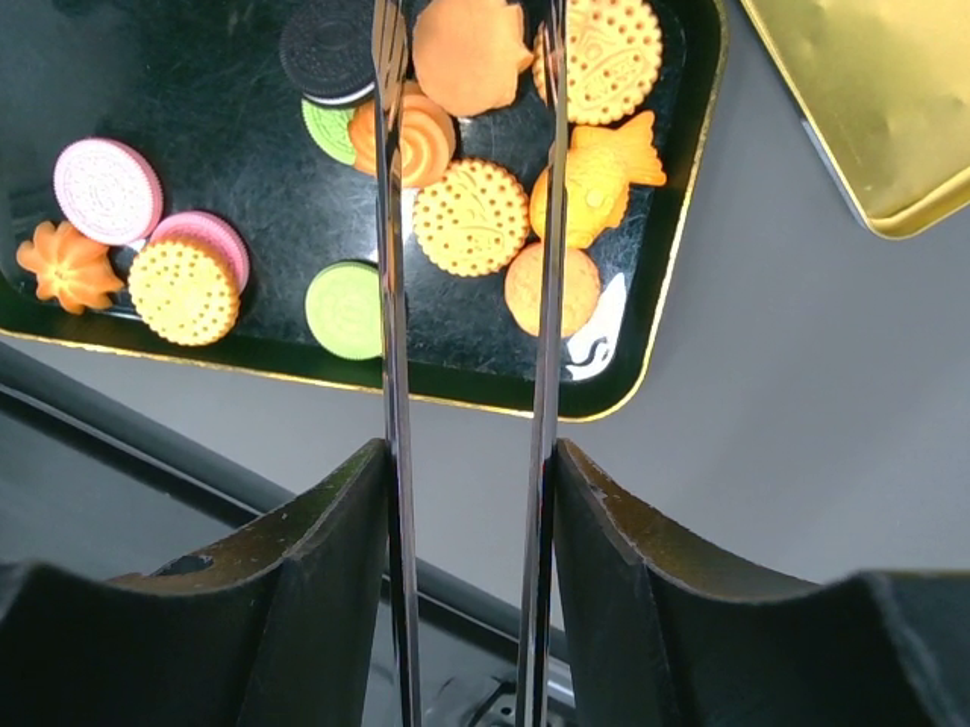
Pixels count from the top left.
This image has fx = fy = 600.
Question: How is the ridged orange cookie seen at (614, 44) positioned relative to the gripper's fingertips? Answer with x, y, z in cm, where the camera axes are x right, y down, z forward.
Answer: (5.2, -14.0, 7.0)

